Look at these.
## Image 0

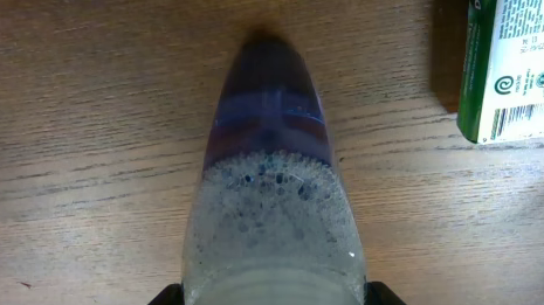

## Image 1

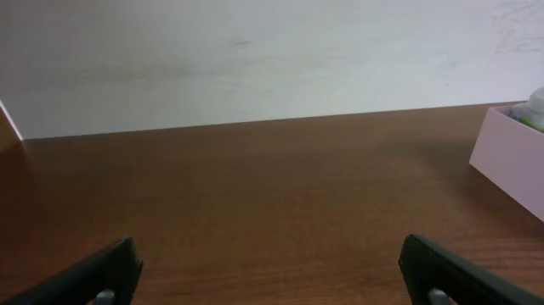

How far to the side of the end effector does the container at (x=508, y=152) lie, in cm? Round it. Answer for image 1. right 31
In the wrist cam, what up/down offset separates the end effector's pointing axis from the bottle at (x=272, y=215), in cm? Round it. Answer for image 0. up 3
